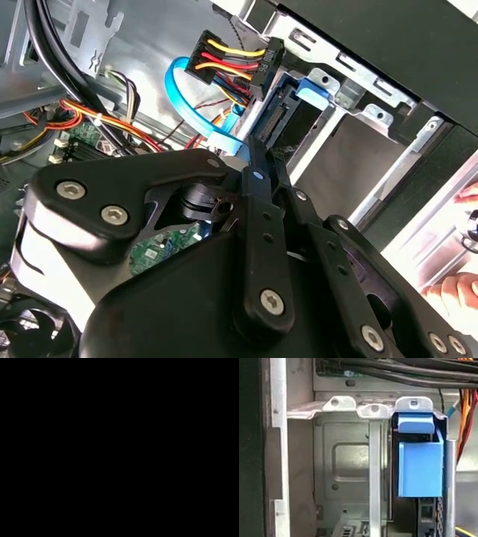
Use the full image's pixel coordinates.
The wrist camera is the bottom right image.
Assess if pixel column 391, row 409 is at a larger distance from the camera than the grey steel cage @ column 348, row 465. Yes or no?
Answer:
no
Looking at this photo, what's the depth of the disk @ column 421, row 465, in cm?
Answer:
About 16.2 cm from the camera.
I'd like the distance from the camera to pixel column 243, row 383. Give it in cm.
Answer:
Roughly 14.6 cm.
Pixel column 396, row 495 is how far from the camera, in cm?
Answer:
Close to 17.0 cm.
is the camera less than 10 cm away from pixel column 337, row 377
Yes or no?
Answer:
no
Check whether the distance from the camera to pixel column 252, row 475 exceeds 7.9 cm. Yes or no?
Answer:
yes
